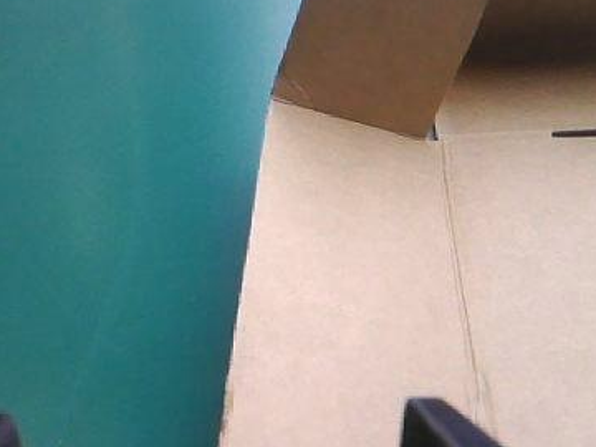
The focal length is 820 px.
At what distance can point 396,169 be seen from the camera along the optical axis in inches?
17.99

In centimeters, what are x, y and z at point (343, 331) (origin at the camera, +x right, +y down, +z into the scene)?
(1.9, 4.6, 34.8)

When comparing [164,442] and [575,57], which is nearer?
[164,442]

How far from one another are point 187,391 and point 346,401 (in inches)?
3.01

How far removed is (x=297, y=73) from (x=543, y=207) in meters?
0.15

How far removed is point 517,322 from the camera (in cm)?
37.2

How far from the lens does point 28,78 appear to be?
60.4 cm

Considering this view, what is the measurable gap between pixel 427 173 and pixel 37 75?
317 millimetres

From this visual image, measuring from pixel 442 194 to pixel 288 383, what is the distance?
0.564 ft

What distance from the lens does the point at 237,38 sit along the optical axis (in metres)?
0.61

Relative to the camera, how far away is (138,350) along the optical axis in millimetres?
378

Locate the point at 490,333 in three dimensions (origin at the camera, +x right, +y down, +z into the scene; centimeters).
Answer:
(8.3, 4.8, 36.8)

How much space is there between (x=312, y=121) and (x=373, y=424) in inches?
8.02

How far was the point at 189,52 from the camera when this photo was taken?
61.0 cm

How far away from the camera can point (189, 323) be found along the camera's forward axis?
1.276ft

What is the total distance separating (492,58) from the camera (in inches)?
21.47

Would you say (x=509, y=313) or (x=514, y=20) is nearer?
(x=509, y=313)

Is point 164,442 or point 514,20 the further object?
point 514,20

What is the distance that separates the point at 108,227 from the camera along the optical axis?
0.45 m

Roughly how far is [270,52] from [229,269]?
0.23 m

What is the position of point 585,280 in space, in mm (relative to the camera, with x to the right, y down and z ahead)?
(128, 26, 389)
